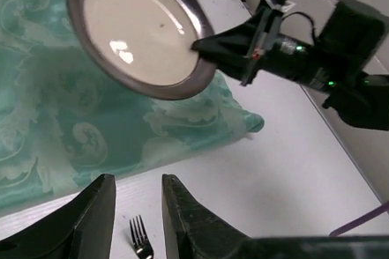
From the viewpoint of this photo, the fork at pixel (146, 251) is 44.6 cm away.
